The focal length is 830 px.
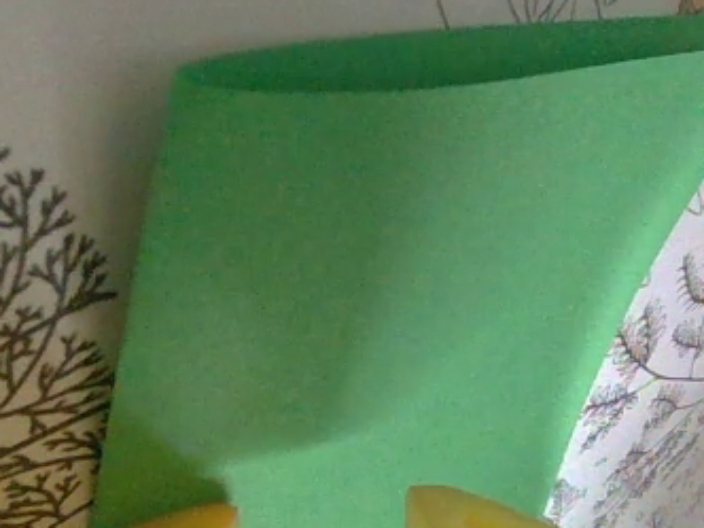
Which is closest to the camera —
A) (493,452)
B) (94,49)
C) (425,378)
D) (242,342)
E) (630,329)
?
(94,49)

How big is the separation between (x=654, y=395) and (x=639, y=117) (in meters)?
0.09

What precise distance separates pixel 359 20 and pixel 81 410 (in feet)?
0.13

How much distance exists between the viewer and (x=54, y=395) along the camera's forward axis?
6.7 cm

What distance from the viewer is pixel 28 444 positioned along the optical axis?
68 mm

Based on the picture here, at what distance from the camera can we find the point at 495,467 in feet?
0.43

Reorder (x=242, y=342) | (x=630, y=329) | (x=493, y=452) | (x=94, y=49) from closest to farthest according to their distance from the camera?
1. (x=94, y=49)
2. (x=242, y=342)
3. (x=493, y=452)
4. (x=630, y=329)

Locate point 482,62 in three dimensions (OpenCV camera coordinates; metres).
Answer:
(0.013, -0.020, 0.083)

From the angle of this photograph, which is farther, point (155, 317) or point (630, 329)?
point (630, 329)

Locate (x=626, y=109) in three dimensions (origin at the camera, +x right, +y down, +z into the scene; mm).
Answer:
(34, -19, 103)

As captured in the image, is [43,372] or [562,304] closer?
[43,372]

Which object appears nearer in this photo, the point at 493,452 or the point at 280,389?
the point at 280,389

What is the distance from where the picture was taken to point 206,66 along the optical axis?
6.1 cm

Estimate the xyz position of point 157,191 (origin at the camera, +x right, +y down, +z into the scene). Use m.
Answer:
(-0.015, -0.006, 0.063)

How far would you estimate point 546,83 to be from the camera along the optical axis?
88 mm

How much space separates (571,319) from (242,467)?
2.30 inches

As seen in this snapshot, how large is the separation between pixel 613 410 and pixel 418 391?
0.254 ft

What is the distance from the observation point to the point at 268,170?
6.8 cm

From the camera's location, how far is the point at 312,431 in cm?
9.2

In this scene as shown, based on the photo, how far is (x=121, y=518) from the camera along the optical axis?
3.13 inches

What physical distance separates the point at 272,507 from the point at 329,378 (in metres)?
0.02

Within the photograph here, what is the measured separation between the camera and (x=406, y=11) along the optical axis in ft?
0.24
